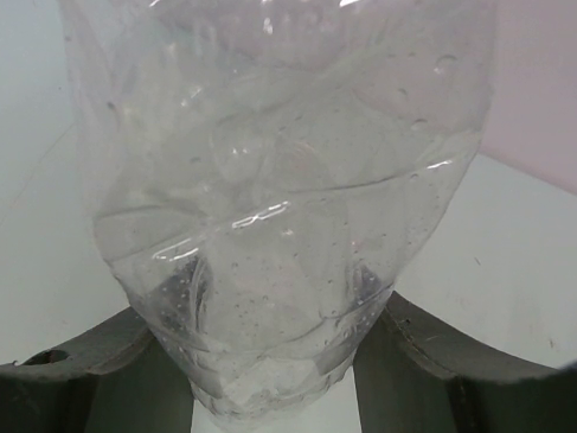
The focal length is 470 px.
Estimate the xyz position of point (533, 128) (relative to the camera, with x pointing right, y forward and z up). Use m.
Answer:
(0.290, 0.552, 0.104)

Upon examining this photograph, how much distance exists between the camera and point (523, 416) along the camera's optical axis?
0.154 feet

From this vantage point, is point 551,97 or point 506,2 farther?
point 551,97

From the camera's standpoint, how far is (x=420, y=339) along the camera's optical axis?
3.37 inches

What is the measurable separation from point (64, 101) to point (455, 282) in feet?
1.374

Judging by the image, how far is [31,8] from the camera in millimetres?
522

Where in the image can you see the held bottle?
[274,171]

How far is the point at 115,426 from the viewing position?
2.60 inches

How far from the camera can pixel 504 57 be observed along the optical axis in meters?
0.505

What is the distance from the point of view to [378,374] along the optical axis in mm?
101

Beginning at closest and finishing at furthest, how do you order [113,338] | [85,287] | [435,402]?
[435,402] → [113,338] → [85,287]

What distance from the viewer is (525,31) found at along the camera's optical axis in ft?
1.578

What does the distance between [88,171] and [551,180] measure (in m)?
0.543

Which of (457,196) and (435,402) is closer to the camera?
(435,402)

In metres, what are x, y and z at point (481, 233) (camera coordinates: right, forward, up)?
(0.206, 0.497, -0.018)

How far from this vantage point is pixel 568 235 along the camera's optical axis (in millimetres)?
534

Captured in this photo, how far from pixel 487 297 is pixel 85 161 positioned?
1.283 ft

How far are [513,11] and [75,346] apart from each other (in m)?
0.526
